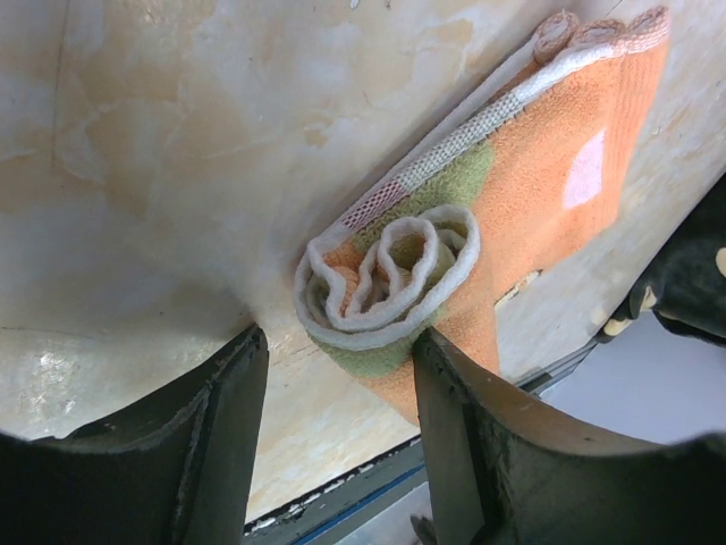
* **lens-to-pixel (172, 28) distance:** 77 mm
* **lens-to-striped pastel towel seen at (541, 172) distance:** 163 mm
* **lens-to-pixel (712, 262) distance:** 577 mm
